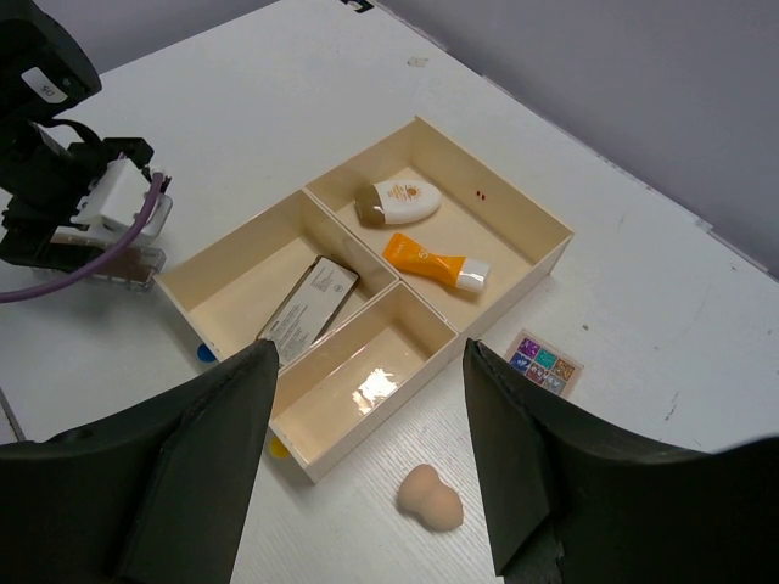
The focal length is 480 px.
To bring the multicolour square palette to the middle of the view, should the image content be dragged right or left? left
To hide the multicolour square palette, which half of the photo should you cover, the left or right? right
